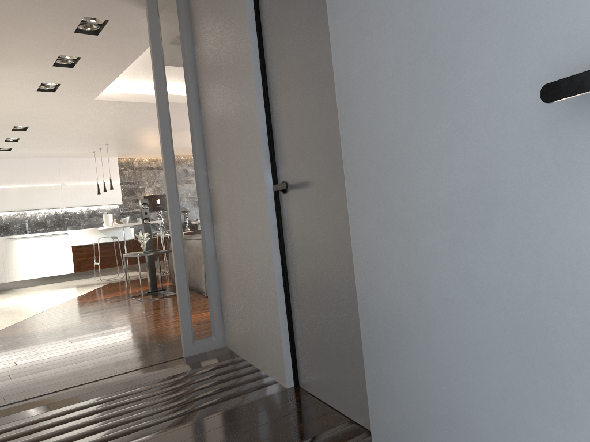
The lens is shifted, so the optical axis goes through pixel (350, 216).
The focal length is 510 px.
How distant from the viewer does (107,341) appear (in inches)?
156

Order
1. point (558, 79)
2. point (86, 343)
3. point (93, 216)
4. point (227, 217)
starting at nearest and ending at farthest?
point (558, 79)
point (227, 217)
point (86, 343)
point (93, 216)

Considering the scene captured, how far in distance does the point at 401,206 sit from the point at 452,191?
18cm

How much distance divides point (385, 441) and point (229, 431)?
0.94m

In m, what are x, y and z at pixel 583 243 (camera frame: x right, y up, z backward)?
(0.35, -0.04, -0.76)

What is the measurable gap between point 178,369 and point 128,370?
342 millimetres

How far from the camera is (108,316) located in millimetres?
5162

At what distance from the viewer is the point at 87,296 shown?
7169mm

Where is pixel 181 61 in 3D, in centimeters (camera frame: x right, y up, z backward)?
(-111, 102, -334)

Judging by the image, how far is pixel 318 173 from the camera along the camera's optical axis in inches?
80.7

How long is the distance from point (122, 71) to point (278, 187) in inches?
151

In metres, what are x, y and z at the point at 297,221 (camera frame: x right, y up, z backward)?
(-0.24, -0.03, -2.28)

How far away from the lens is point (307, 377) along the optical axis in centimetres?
235

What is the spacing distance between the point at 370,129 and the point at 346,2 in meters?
0.34

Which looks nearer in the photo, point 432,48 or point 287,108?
point 432,48

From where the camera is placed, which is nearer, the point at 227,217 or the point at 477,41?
the point at 477,41

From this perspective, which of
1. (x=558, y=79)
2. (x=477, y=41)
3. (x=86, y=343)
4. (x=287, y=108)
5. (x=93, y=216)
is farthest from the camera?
(x=93, y=216)

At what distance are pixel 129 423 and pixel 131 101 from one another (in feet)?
17.2

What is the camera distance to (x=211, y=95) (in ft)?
10.2

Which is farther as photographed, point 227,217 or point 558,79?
point 227,217

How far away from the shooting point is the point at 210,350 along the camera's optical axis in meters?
3.34

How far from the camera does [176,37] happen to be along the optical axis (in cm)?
333

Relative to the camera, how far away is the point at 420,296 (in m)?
1.13
